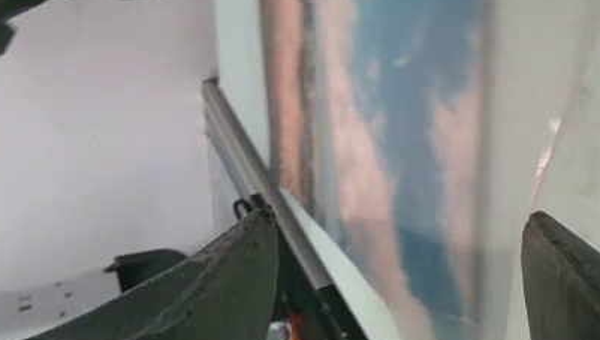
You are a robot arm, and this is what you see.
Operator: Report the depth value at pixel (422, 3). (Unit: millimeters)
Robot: about 283 mm
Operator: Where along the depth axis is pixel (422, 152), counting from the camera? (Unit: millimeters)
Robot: about 313 mm
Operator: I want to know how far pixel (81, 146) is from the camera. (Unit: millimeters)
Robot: about 807 mm
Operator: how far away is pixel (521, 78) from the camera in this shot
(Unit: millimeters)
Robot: about 230 mm
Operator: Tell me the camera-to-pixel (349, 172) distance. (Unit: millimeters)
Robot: about 413 mm
